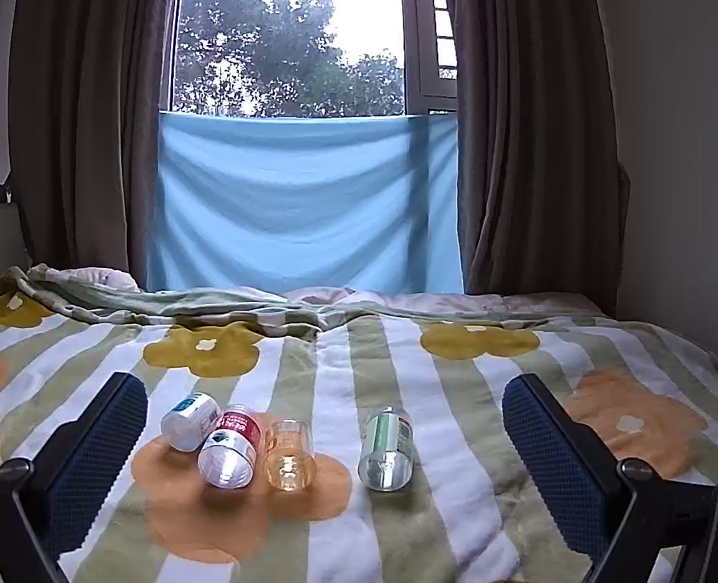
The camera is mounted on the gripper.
green-labelled cup visible?
yep
depth from camera for the blue-labelled cup
[mm] Answer in a sentence. Don't guess: give 'missing' if it isn't shown.
From the viewpoint of this photo, the blue-labelled cup is 494 mm away.
Find the distance between the spot at (x=585, y=207) and the camera. [mm] Answer in a sentence.
The range from the camera to the spot at (x=585, y=207) is 1204 mm.
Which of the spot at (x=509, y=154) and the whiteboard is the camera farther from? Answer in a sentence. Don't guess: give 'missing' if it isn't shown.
missing
Find the depth of the spot at (x=5, y=14). [mm] Answer in a sentence.
The distance from the camera to the spot at (x=5, y=14) is 920 mm.
Find a red-labelled cup. Give the pixel, then the depth in mm. Don't guess: give 'missing' if it isn't shown.
(x=230, y=447), 444 mm
